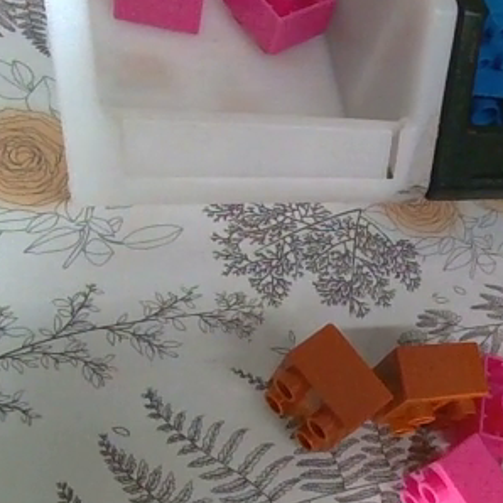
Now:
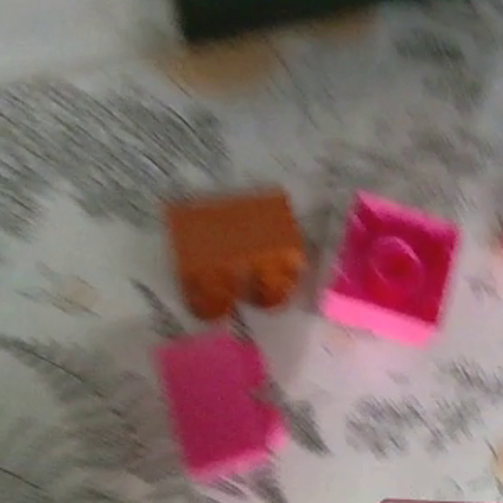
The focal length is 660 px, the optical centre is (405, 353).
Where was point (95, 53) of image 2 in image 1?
[374, 194]
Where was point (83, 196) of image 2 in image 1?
[321, 286]
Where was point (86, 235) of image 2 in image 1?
[320, 315]
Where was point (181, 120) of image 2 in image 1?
[391, 246]
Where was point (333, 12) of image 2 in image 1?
out of view
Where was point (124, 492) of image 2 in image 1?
out of view
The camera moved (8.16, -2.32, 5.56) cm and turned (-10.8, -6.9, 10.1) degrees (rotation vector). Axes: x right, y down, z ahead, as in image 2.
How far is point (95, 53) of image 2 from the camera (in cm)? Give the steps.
In image 1: (374, 194)
Lens distortion: small
Corrected for the turn = (374, 194) rotated by (10.8, 6.9, -10.1) degrees = (413, 57)
Disparity in x = 413 - 95 = 318 px
Pixels from centre = 413 - 405 = 8 px
Depth = (focal length * move right - pixels from centre * move ahead) / disparity = (660 * 8.16 - 8 * 5.56) / 318 = (5385.6 - 44.48) / 318 = 5341.12 / 318 = 16.8 cm
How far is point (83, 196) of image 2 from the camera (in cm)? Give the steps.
In image 1: (321, 286)
Lens distortion: small
Corrected for the turn = (321, 286) rotated by (10.8, 6.9, -10.1) degrees = (377, 167)
Disparity in x = 377 - 83 = 294 px
Pixels from centre = 377 - 405 = -28 px
Depth = (focal length * move right - pixels from centre * move ahead) / disparity = (660 * 8.16 - (-28) * 5.56) / 294 = (5385.6 - (-155.68)) / 294 = 5541.28 / 294 = 18.8 cm
